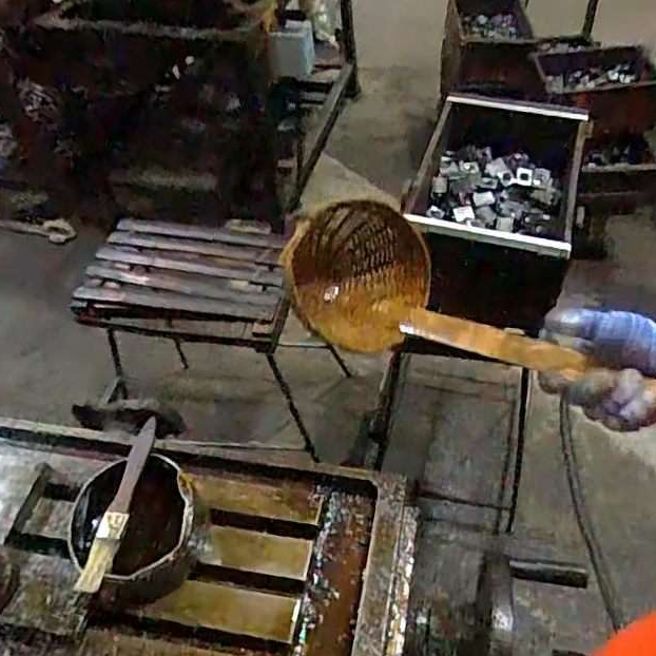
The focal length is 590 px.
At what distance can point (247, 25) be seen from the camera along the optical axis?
69.30 inches

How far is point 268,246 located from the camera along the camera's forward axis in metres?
1.187

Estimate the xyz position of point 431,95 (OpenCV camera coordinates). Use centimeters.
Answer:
(44.5, -98.6, 252.0)

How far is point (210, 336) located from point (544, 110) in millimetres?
720

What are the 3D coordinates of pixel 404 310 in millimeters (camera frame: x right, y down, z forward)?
(74, -17, 564)

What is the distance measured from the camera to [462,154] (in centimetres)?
103.7

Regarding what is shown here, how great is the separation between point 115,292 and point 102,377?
110.5cm

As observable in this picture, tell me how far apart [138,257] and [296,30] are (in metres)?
0.899

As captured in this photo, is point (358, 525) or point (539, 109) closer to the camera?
point (358, 525)

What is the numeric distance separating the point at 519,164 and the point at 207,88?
3.951 ft

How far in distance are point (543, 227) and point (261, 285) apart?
52.2 cm

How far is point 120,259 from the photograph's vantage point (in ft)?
4.020

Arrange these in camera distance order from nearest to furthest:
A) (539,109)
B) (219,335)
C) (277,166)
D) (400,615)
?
(400,615) < (539,109) < (219,335) < (277,166)

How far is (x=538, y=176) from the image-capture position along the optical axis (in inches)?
38.05

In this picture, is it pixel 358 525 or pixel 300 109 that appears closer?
pixel 358 525

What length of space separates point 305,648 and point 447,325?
304mm

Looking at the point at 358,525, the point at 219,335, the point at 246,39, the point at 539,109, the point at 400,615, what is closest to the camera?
the point at 400,615

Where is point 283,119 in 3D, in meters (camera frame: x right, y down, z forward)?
(-0.146, -0.702, 2.041)

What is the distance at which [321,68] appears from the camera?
2223 mm

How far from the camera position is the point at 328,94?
7.543 feet

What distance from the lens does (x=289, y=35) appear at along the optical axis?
173.7cm

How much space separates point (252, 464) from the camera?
0.594 m
